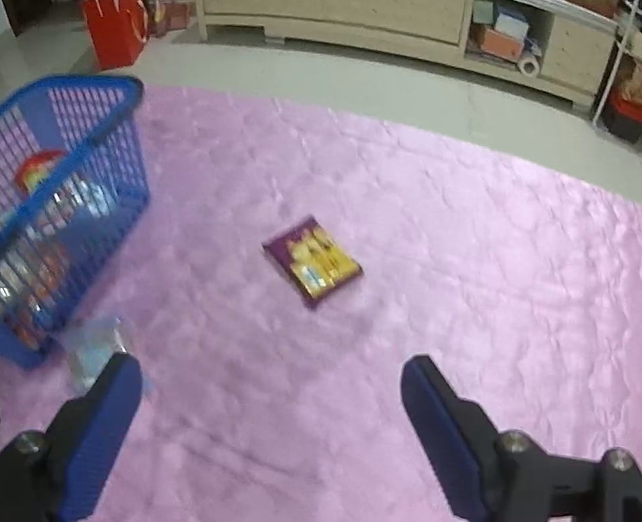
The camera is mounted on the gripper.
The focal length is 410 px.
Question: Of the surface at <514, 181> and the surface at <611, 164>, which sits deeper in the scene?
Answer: The surface at <611, 164>.

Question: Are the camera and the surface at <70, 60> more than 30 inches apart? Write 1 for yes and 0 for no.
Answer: 1

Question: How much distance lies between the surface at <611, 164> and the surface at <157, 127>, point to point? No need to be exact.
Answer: 56 inches.

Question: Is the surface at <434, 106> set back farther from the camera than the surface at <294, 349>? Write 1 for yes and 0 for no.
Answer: 1

